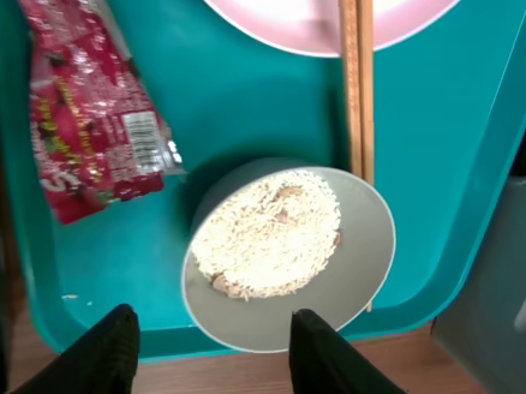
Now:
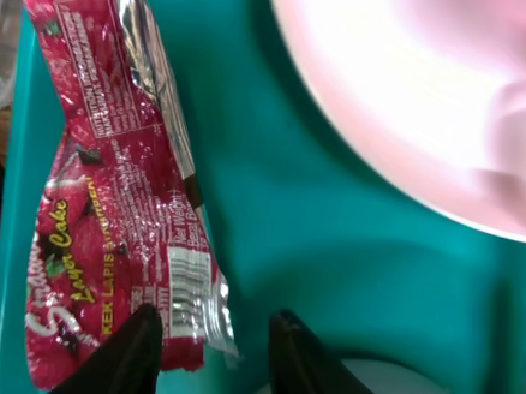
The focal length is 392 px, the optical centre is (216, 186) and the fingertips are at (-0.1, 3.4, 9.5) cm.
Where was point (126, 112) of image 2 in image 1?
[77, 22]
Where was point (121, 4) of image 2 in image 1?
out of view
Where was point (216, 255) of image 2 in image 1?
[158, 110]
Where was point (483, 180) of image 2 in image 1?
[307, 26]
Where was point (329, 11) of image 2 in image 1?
out of view
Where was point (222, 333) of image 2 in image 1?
[172, 162]
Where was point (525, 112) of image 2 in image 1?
out of view
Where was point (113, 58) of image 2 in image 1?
out of view
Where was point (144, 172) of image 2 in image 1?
[97, 63]
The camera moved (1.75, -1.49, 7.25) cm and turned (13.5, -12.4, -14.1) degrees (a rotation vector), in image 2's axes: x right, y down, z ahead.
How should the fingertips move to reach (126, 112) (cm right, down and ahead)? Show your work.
In image 1: (77, 22)
Lens distortion: small
Corrected for the turn = (77, 22) rotated by (-13.5, 12.4, 14.1) degrees = (201, 111)
Disparity in x = 201 − 126 = 75 px
Pixels from centre = 201 − 216 = -15 px
Depth = (focal length × move right − pixels from centre × move ahead) ÷ disparity = (392 × 1.75 − (-15) × 7.25) ÷ 75 = (686 − (-108.75)) ÷ 75 = 794.75 ÷ 75 = 10.6 cm
Right of the camera = (x − centre x) × depth ÷ focal length = (126 − 216) × 10.6 ÷ 392 = -2.4 cm
Down from the camera = (y − centre y) × depth ÷ focal length = (112 − 186) × 10.6 ÷ 392 = -2.0 cm
From the fingertips = (right, down, depth) − fingertips = (-2.4, -2.0, 10.6) − (-0.1, 3.4, 9.5) = (-2.3, -5.4, 1.1) cm
If I closed now, would that point be between the fingertips? no
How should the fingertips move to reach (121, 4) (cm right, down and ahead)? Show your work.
In image 1: out of view, so can't triangulate
Depth ≈ 9.5 cm
Right of the camera = (x − centre x) × depth ÷ focal length = (121 − 216) × 9.5 ÷ 392 = -2.3 cm
Down from the camera = (y − centre y) × depth ÷ focal length = (4 − 186) × 9.5 ÷ 392 = -4.4 cm
From the fingertips = (right, down, depth) − fingertips = (-2.3, -4.4, 9.5) − (-0.1, 3.4, 9.5) = (-2.2, -7.8, 0.0) cm
If I closed now, would that point be between the fingertips? no
